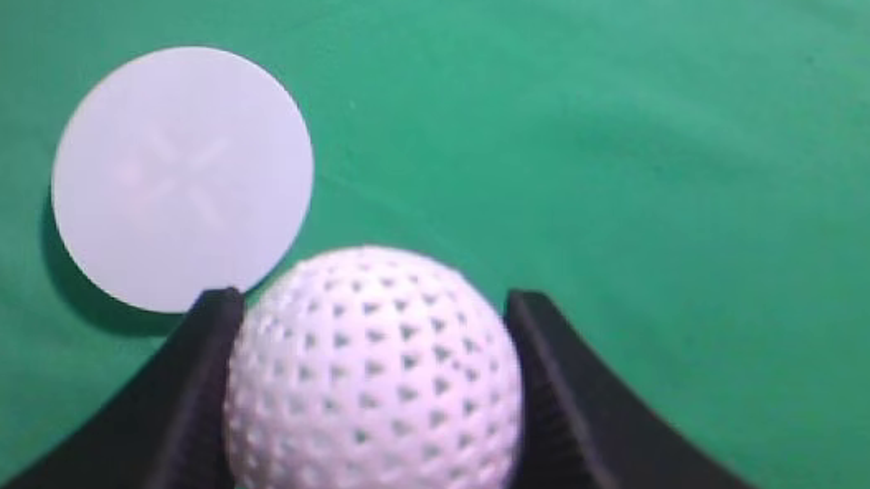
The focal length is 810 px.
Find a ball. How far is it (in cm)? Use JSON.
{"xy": [373, 400], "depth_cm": 8.9}
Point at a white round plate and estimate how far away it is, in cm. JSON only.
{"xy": [184, 169], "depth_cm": 36.1}
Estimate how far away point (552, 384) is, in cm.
9.2
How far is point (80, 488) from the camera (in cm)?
6.9
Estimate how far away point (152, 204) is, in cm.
36.0
